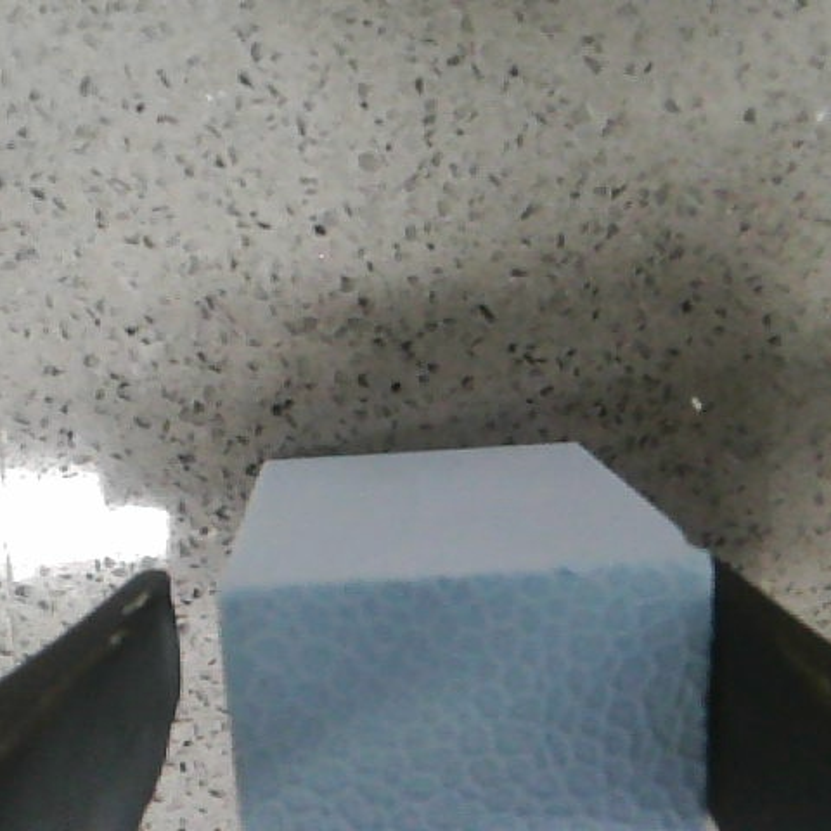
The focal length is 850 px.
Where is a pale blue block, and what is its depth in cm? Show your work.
Position in the image: (466, 632)
Endpoints: (224, 637), (708, 637)
Span in the image = 708 - 224 = 484 px
Actual span: about 5.8 cm
Distance = focal length * actual span / span in the image = 850 * 5.8 / 484 = 10.2 cm
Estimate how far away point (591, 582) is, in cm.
10.2
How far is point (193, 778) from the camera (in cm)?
16.5
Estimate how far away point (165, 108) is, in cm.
14.7
